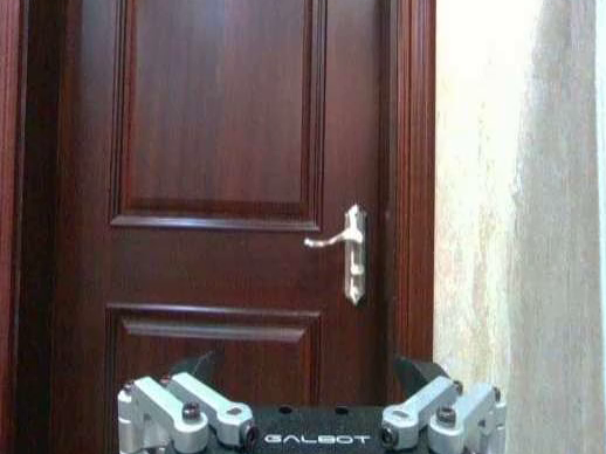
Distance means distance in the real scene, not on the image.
I'm wondering how far pixel (331,214) is from pixel (179,215). About 0.313m
How far is pixel (522,362) from me, looking through this camera? About 0.673m
please estimate depth for pixel (488,351) About 0.674m
how far between pixel (488,351) and pixel (2,21) About 0.974m
For this image, determine the depth of pixel (585,174). About 0.690m
